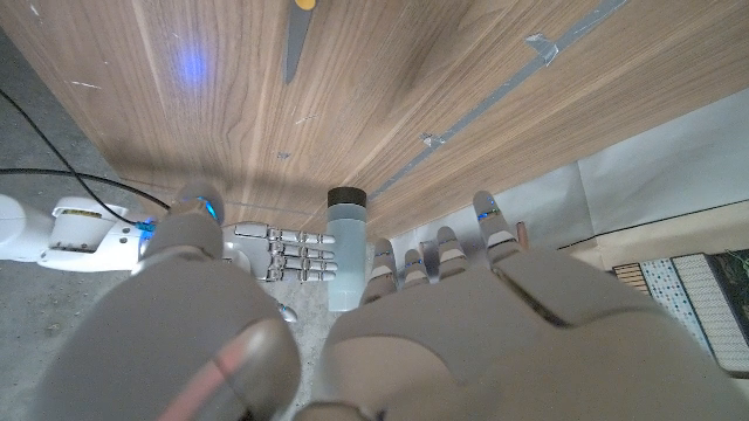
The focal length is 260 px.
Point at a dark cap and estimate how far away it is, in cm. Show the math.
Position in the image: (345, 198)
Edge pixels: (328, 197), (366, 197)
Span in pixels = 366 - 328 = 38 px
Actual span ~ 8.5 cm
Depth = focal length * actual span / span in pixels = 260 * 8.5 / 38 = 58.2 cm
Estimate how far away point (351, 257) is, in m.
0.539
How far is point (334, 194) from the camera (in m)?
0.569
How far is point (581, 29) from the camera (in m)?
0.250
